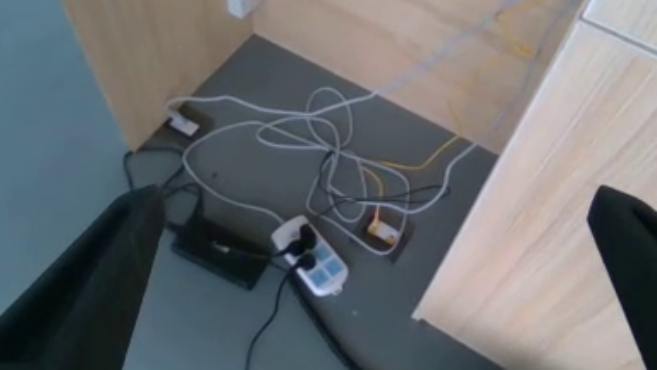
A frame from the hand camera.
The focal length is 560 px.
- Depth estimate for the point at column 262, row 83, please. [inches] Return JSON.
- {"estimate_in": 47.3}
- Looking at this photo, what's the depth of the point at column 243, row 160? [inches] Return JSON.
- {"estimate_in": 43.7}
- Give the depth of the point at column 315, row 262 relative to the camera. [inches] Return JSON.
- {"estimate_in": 39.7}
- Give me the depth of the point at column 153, row 100. [inches] Return JSON.
- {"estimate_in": 42.9}
- Which is the more distant of the point at column 570, row 226 and the point at column 348, row 4? Return JSON.
- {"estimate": "point at column 348, row 4"}
- how far the point at column 348, row 4 from the point at column 315, row 262
[inches] Return JSON.
- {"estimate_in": 18.9}
- How much distance lies between the point at column 243, row 160 and the point at column 153, row 100, point to point? [inches] Return JSON.
- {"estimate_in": 7.8}
